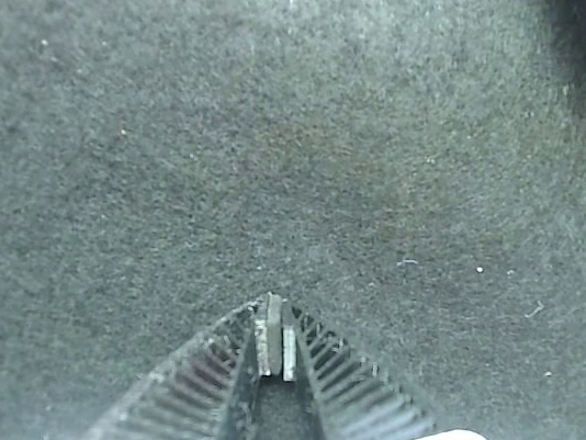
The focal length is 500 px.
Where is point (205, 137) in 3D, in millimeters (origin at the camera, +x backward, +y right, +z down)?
(-122, -21, -20)

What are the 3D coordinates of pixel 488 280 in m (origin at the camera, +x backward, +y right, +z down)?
(-0.128, 0.050, 0.016)

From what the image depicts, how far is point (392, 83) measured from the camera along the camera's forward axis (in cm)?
12.0

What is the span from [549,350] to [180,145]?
0.358 feet

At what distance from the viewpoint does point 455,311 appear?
126mm

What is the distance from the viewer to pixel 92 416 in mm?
128

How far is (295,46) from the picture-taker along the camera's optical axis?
4.63 inches

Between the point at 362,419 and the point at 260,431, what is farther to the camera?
the point at 260,431

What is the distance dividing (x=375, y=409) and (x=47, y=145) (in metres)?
0.095

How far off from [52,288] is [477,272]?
10.6cm

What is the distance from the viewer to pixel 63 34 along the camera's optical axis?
0.119 meters

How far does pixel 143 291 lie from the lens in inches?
4.93

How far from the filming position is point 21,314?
12.3 centimetres

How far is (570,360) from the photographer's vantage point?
132 millimetres

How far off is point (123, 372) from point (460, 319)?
8.6cm

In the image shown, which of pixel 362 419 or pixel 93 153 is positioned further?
pixel 93 153

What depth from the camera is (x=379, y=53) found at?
0.391 ft

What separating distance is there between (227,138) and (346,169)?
30mm

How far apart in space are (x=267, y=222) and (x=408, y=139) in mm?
40

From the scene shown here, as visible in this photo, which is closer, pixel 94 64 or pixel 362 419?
pixel 362 419

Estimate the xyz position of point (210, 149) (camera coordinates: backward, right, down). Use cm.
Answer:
(-12.2, -2.0, -1.7)
